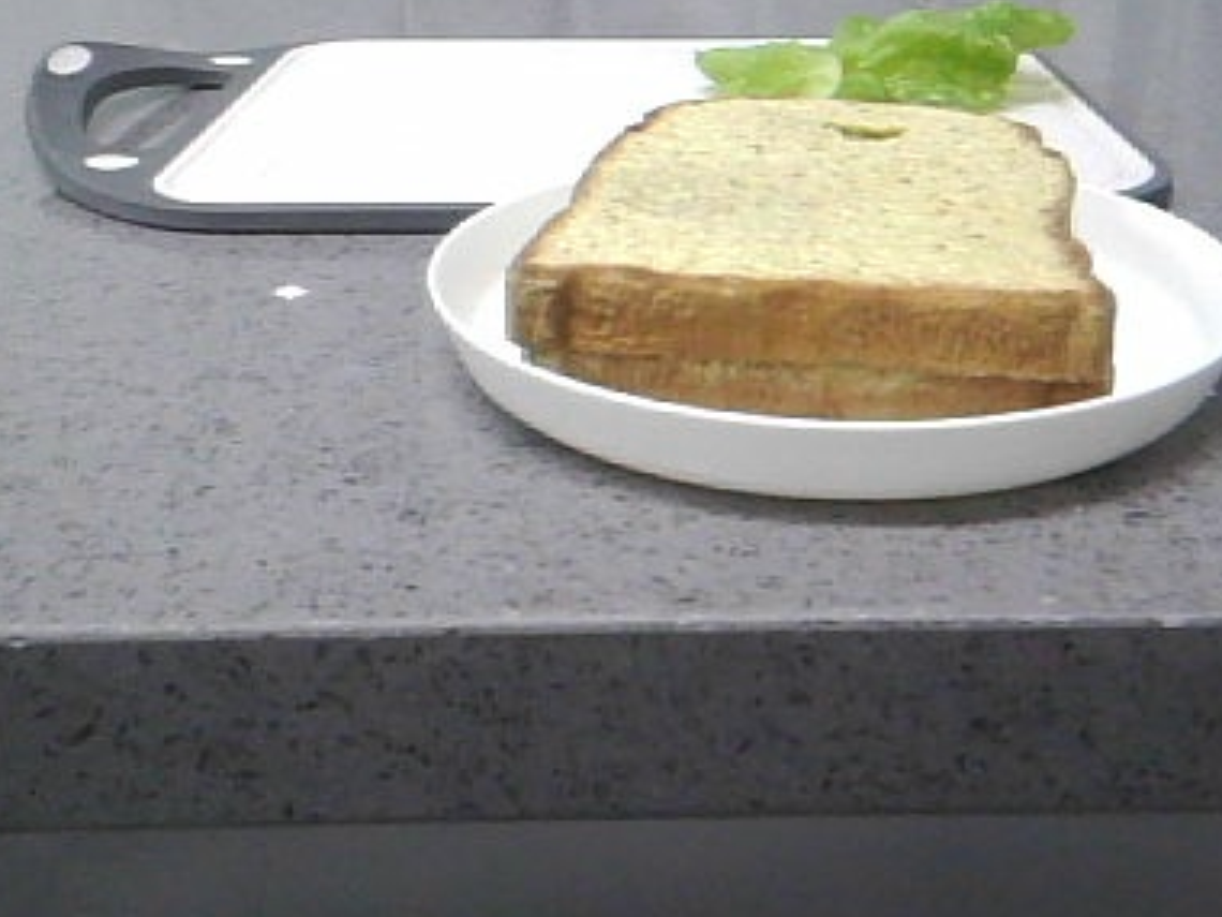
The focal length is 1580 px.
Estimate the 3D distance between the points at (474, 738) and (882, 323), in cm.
10.6
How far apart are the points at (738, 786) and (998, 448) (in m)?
0.07
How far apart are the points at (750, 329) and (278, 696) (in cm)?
10.9
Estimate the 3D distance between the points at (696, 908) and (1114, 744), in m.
0.09
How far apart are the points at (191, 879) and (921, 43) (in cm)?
38.0
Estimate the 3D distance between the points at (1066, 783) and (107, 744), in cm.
16.4
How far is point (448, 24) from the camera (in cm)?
84.9
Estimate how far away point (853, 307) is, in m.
0.30
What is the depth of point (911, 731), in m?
0.27
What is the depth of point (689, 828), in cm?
30.3
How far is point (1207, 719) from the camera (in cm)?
27.1
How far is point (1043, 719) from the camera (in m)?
0.27
